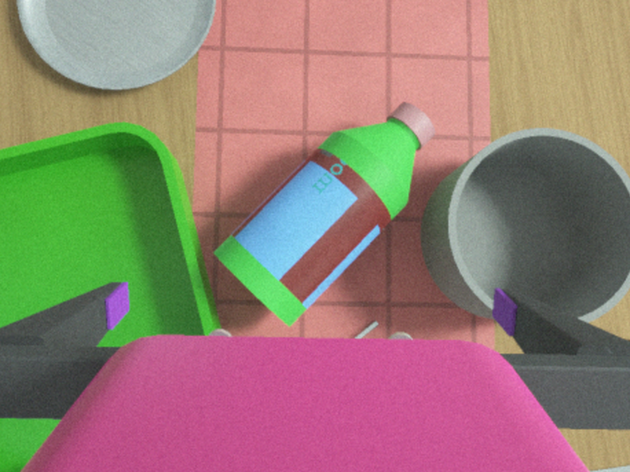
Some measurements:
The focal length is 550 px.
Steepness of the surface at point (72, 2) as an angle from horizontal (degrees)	0 deg
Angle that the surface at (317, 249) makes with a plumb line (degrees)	69 deg
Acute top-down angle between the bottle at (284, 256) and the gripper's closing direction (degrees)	47 deg
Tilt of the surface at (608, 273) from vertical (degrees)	1 deg
